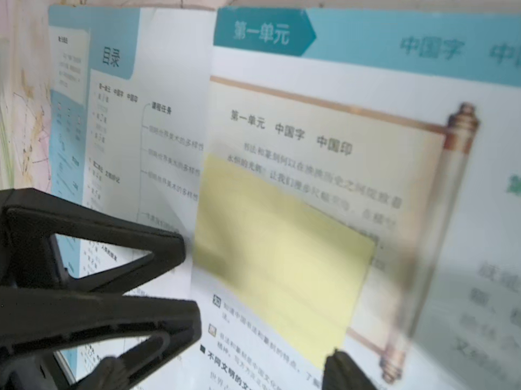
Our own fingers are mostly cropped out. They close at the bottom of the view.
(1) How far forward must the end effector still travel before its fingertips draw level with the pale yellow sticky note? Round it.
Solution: 0.04 m
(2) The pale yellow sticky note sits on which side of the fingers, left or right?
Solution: right
